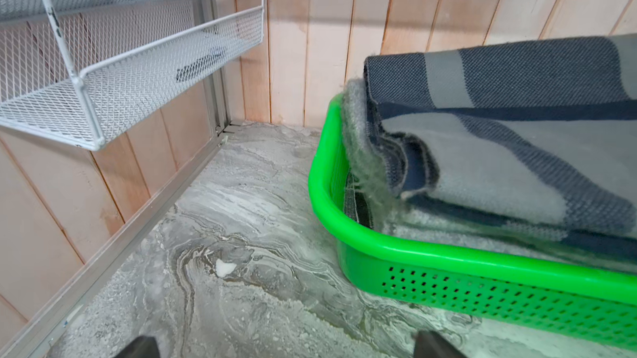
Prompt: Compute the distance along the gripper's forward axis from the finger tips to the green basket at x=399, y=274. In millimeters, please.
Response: 85 mm

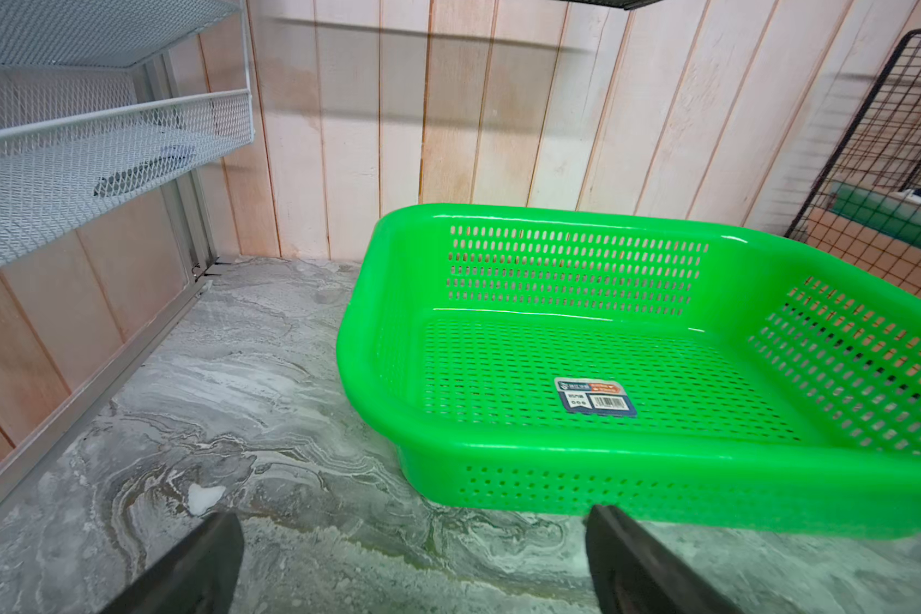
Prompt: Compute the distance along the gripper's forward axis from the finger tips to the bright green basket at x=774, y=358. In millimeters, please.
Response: 191 mm

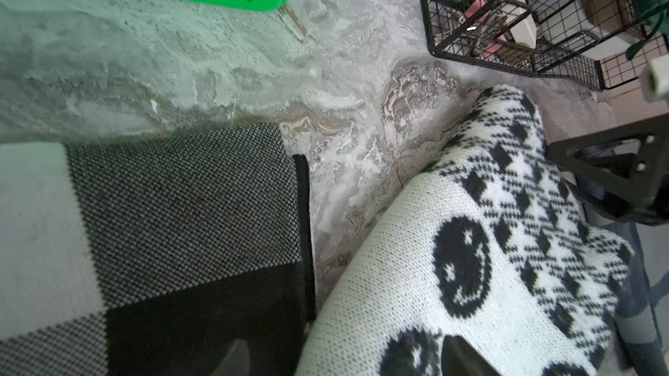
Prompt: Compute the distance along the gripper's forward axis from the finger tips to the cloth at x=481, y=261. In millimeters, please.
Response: 80 mm

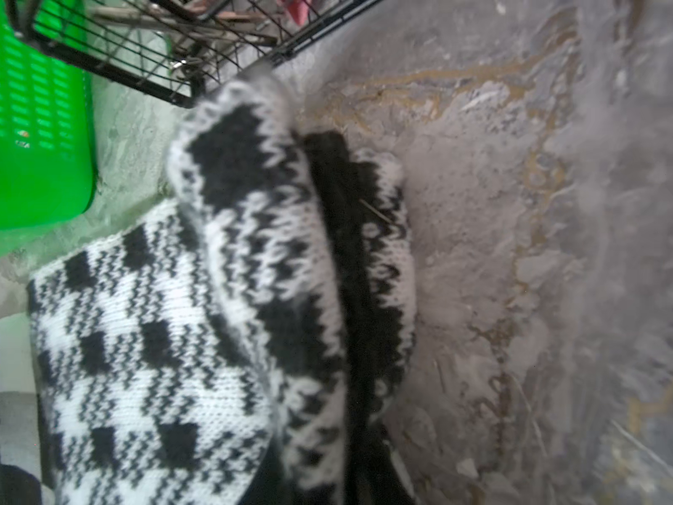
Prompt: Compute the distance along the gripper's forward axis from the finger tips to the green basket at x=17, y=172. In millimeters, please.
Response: 133 mm

